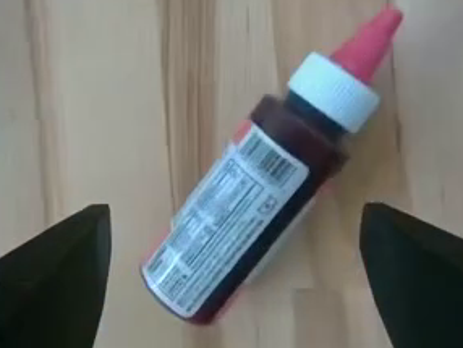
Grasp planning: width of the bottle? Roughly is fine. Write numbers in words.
Three centimetres.
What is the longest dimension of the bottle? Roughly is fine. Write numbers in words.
Eleven centimetres.
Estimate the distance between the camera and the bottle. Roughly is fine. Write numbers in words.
Fifteen centimetres.
